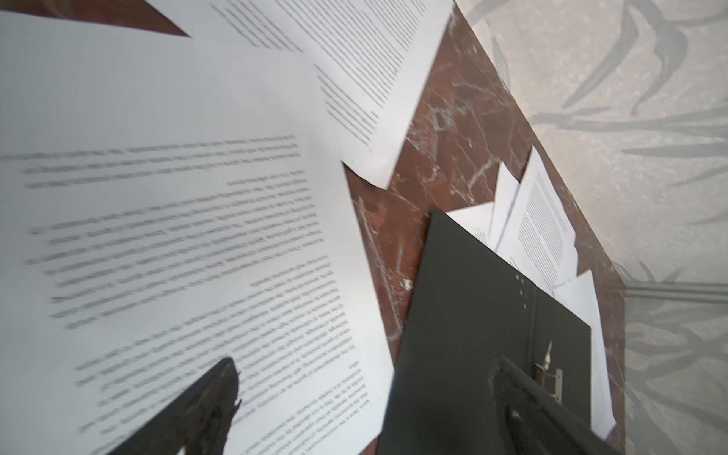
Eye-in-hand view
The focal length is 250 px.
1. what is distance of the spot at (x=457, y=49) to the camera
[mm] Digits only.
341
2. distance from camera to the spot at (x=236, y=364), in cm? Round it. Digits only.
16
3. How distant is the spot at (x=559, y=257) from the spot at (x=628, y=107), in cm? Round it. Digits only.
24
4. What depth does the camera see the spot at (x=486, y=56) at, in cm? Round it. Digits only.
39
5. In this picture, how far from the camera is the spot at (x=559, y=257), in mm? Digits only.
459
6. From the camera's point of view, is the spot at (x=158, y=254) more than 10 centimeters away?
Yes
